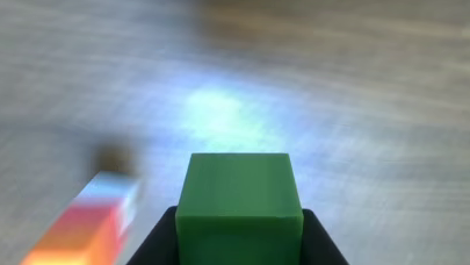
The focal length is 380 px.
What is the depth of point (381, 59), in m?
0.20
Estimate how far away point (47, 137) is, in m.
0.22
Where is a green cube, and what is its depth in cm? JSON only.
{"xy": [240, 217], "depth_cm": 7.9}
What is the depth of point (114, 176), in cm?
22.3
